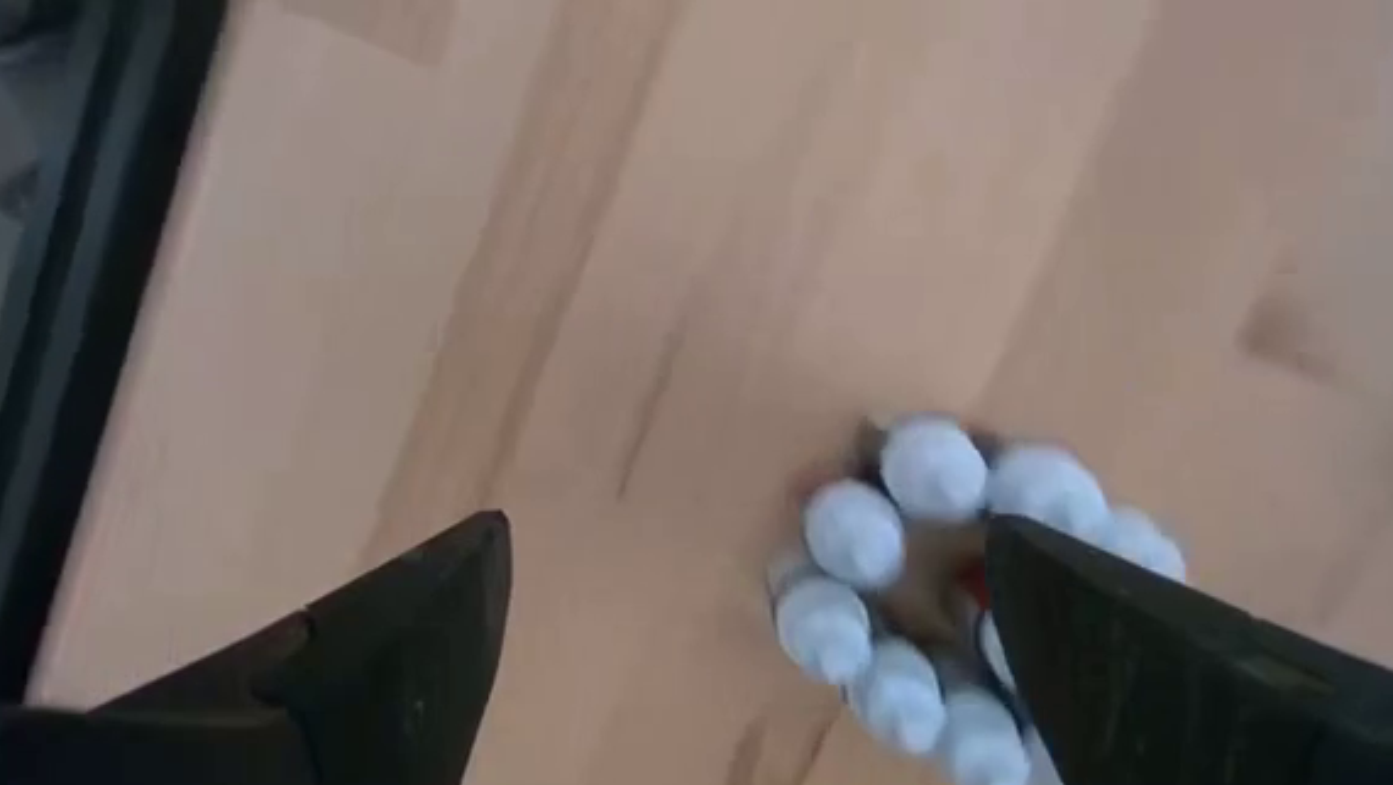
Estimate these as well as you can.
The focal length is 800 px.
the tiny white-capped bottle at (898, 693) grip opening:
2 cm
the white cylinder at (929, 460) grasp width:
2 cm
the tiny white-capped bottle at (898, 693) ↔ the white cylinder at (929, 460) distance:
5 cm
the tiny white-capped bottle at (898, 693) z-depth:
15 cm
